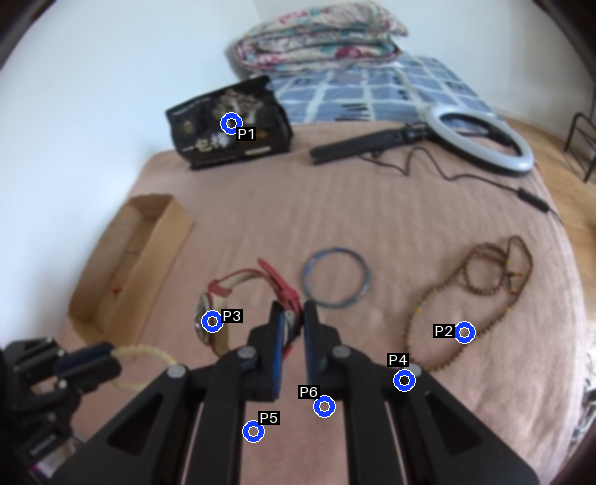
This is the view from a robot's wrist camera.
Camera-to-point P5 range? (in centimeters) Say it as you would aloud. Seventeen centimetres.
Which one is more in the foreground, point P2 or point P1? Point P2.
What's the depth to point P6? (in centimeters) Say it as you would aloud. Seventeen centimetres.
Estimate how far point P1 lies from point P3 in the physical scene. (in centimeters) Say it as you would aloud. Thirty-seven centimetres.
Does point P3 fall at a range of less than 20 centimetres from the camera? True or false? True.
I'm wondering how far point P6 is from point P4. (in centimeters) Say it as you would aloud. Fifteen centimetres.
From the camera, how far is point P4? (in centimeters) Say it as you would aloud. Six centimetres.
